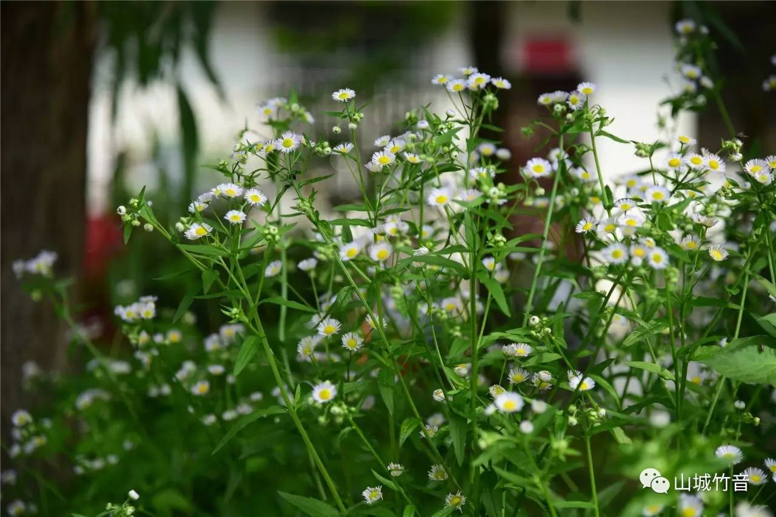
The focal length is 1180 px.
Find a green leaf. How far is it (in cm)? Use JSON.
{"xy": [246, 423], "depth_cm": 81.6}
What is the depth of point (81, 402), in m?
1.038
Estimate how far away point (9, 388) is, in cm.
114.2
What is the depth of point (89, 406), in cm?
104.3
